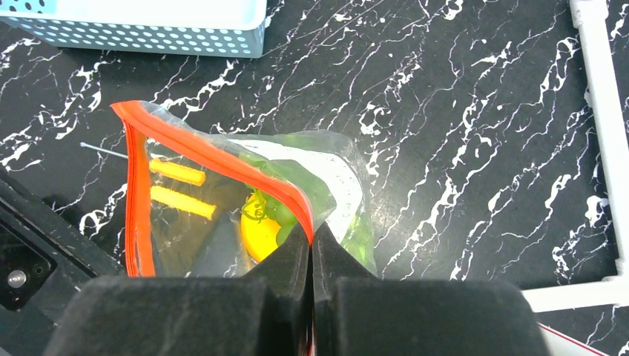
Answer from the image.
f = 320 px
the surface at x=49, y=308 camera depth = 0.378 m
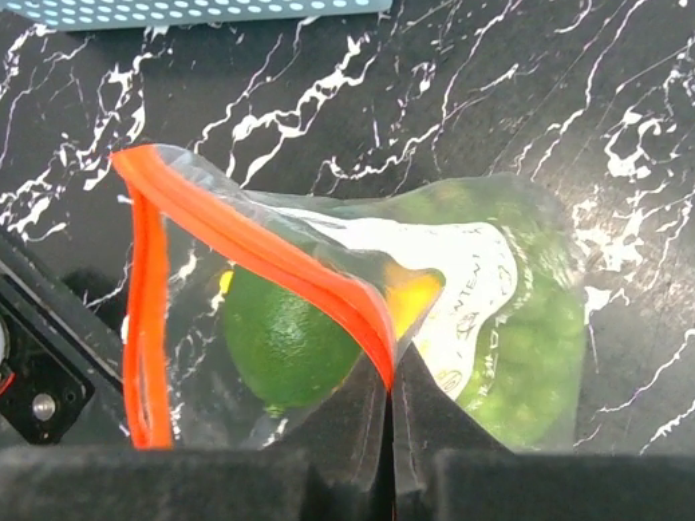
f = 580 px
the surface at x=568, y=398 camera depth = 0.348 m
